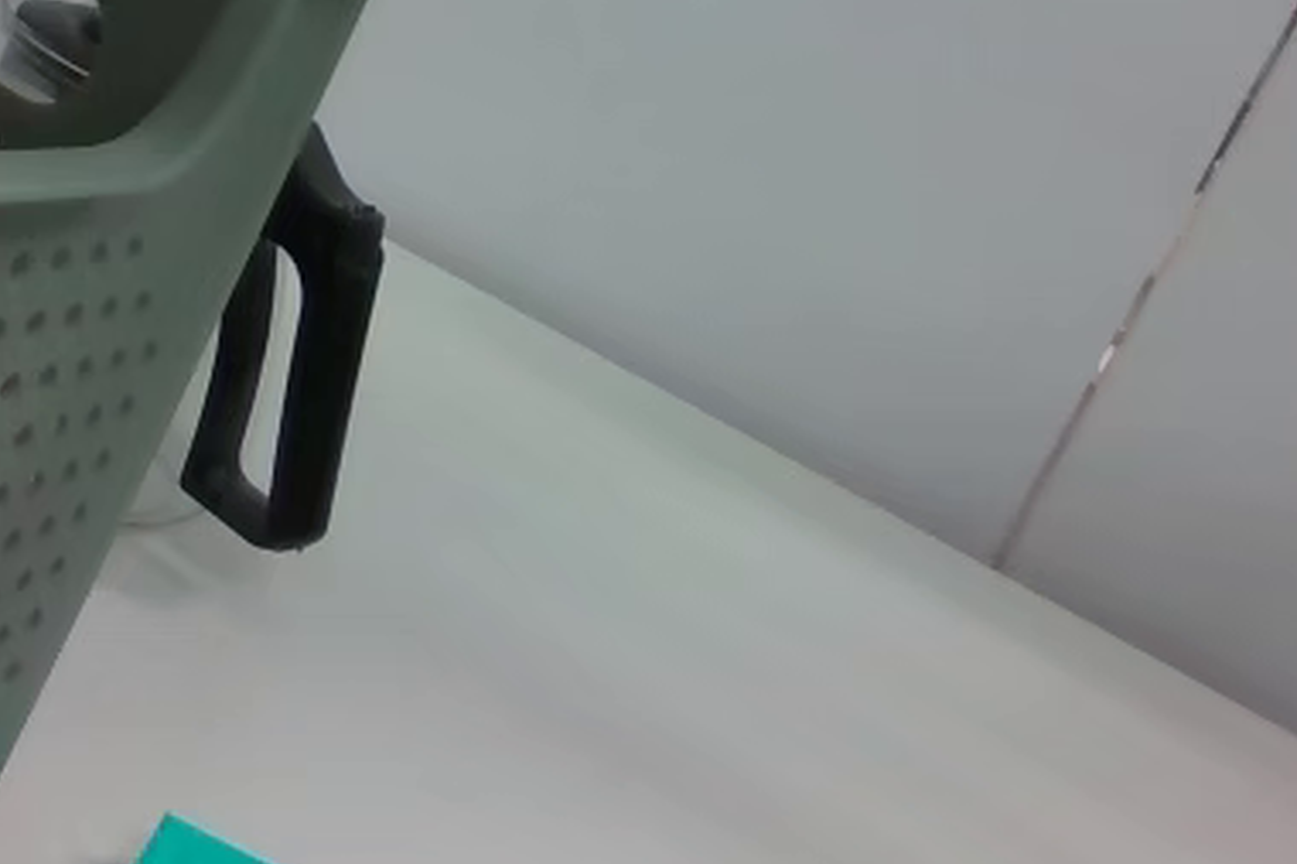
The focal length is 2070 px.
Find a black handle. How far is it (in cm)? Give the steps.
Pixel: (329, 233)
Edges: (247, 541), (327, 146)
Apparent span = √((327 − 247)² + (541 − 146)²) = 403 px
True span ≈ 10.4 cm
Depth = focal length × true span / apparent span = 2070 × 10.4 / 403 = 53.4 cm
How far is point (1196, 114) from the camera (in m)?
0.84
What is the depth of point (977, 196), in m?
0.87
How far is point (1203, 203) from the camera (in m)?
0.84
